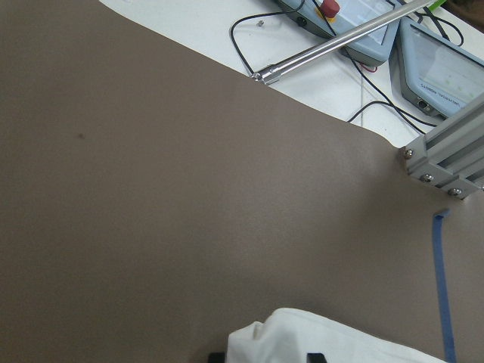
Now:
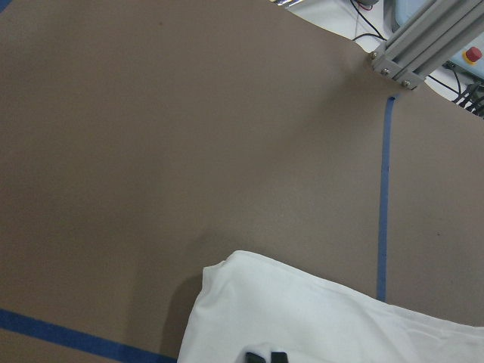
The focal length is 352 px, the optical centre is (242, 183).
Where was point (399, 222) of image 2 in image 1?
out of view
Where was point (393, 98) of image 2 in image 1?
[441, 217]
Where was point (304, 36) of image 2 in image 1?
[310, 132]
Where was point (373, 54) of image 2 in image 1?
[408, 152]
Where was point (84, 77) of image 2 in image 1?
out of view
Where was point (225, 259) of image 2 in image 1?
out of view
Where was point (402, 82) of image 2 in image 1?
[450, 190]
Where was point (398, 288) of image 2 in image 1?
out of view
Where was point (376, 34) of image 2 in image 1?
[386, 101]
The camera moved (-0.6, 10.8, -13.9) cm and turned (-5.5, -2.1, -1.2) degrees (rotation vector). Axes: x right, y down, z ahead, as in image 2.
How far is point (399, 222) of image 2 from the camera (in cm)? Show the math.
Match in image 1: out of view, so can't triangulate
Depth by eye ~ 36.6 cm
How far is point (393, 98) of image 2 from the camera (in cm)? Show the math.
Match in image 1: (441, 217)
Lens distortion: small
Without the rotation = (441, 217) rotated by (5.5, 2.1, 1.2) degrees = (457, 188)
Shift in y = 188 - 98 = 90 px
Pixels from centre = 188 - 183 = 5 px
Depth = (focal length * move down - pixels from centre * move ahead) / shift = (352 * 10.8 - 5 * (-13.9)) / 90 = (3801.6 - (-69.5)) / 90 = 3871.1 / 90 = 43.0 cm
